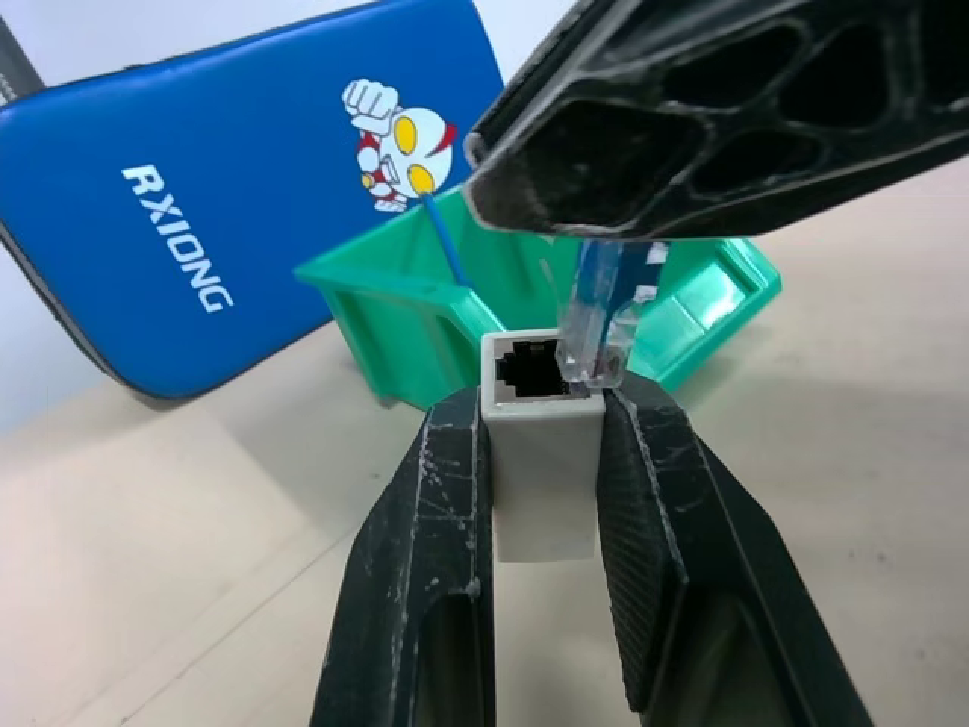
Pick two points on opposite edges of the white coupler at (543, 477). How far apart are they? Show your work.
Physical size ≈ 3.8 cm
Edge pixels: (543, 330), (543, 561)
Apparent size = 561 - 330 = 231 px
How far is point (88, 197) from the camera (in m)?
0.314
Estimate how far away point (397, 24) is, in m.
0.403
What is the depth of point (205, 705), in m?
0.168
